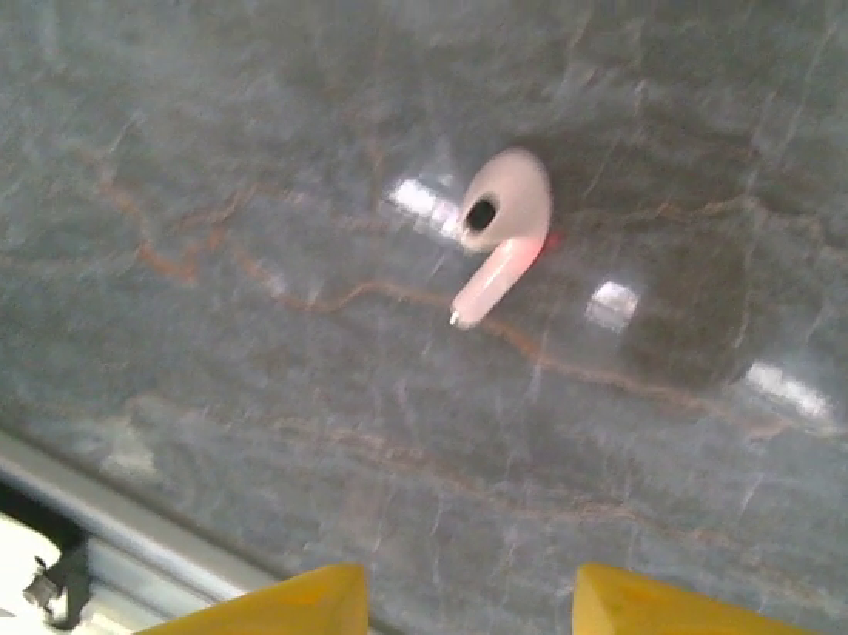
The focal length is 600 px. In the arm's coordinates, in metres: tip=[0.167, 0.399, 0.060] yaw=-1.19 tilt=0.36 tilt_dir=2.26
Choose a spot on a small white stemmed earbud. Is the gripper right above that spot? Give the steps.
Small white stemmed earbud: at (504, 208)
Spot straight below the gripper: (534, 437)
Error right in the picture ≈ -0.004 m
Error up in the picture ≈ 0.052 m
Picture right, in the arm's axes = (cos(yaw), sin(yaw)) = (cos(-1.19), sin(-1.19)) = (0.372, -0.928)
Picture up, in the arm's axes = (-sin(yaw), cos(yaw)) = (0.928, 0.372)
Move = error right * picture right + error up * picture up = -0.004 * (0.372, -0.928) + 0.052 * (0.928, 0.372) = (0.047, 0.023) m
Target = tip + move = (0.167, 0.399) + (0.047, 0.023) = (0.214, 0.422) m
Distance to move = sqrt(0.047^2 + 0.023^2) = 0.052 m
Lined up (within 0.02 m)? 0.052 >= 0.02, so no
